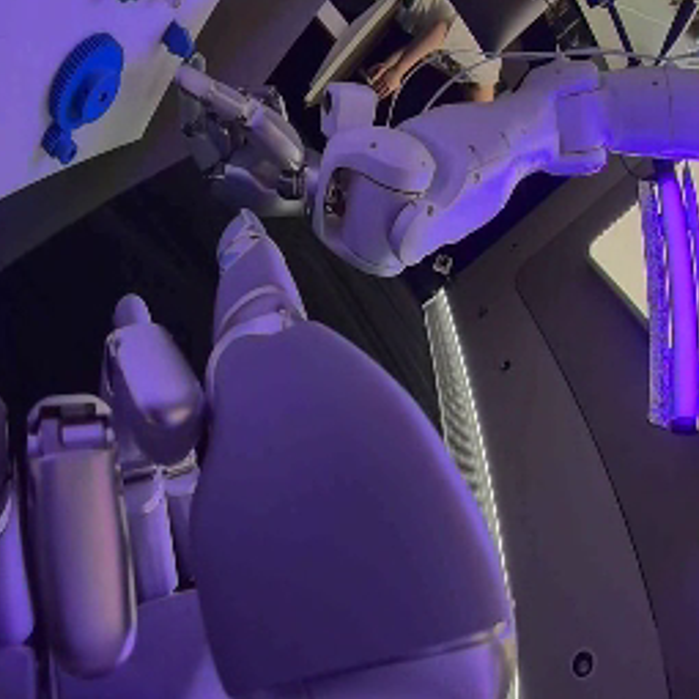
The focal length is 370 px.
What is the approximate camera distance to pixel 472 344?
2402 millimetres

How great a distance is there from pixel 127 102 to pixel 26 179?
0.115 meters

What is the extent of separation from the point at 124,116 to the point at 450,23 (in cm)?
187.5

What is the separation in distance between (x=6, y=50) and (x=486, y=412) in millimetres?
2170

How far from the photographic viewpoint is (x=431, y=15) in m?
1.591

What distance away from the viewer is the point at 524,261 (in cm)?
252.1

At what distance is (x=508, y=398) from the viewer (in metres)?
1.987

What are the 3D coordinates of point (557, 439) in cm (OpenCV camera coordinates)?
(101.2, 32.2, 166.6)

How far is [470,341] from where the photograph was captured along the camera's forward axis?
243.3 cm

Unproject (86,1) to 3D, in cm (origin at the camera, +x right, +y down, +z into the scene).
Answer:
(-13.2, -16.3, 13.6)

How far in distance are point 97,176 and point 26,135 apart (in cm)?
17.2

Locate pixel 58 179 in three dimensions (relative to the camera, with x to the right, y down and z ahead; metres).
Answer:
(-0.248, -0.129, 0.244)

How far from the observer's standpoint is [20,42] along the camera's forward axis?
109mm

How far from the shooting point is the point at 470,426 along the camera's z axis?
2.052 meters

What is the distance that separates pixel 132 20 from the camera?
188mm

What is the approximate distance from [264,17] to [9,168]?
0.386 m

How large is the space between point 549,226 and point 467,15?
165.2cm

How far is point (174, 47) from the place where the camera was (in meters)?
0.242
